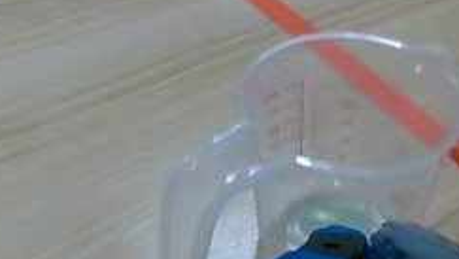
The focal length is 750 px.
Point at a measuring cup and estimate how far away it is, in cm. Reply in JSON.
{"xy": [339, 182], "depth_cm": 28.0}
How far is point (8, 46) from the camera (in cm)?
45.6
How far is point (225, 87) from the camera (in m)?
0.444
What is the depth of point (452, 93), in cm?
31.0
